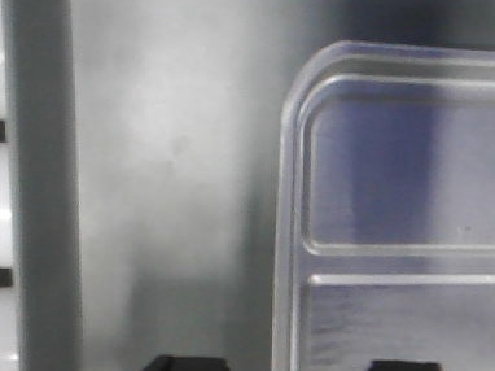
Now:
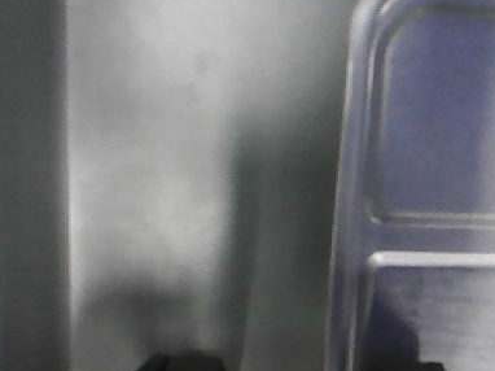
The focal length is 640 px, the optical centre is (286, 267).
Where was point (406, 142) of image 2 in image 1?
[334, 195]
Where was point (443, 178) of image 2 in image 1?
[364, 220]
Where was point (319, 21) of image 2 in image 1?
[263, 111]
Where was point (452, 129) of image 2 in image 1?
[368, 184]
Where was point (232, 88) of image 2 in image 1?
[202, 162]
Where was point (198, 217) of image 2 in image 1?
[181, 259]
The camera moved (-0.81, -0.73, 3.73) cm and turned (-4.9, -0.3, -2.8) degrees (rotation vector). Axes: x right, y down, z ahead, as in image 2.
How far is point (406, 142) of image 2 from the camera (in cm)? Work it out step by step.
In image 1: (334, 195)
Lens distortion: small
Corrected for the turn = (334, 195) rotated by (4.9, 0.3, 2.8) degrees = (343, 141)
Parallax in x = 343 − 406 = -63 px
Pixels from centre = 343 − 286 = 57 px
Depth = (focal length × move right − pixels from centre × move ahead) ÷ parallax = (640 × (-0.81) − 57 × 3.73) ÷ (-63) = (-518.4 − 212.61) ÷ (-63) = -731.01 ÷ (-63) = 11.6 cm
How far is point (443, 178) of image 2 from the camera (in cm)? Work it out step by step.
In image 1: (364, 220)
Lens distortion: small
Corrected for the turn = (364, 220) rotated by (4.9, 0.3, 2.8) degrees = (372, 168)
Parallax in x = 372 − 443 = -71 px
Pixels from centre = 372 − 286 = 86 px
Depth = (focal length × move right − pixels from centre × move ahead) ÷ parallax = (640 × (-0.81) − 86 × 3.73) ÷ (-71) = (-518.4 − 320.78) ÷ (-71) = -839.18 ÷ (-71) = 11.8 cm
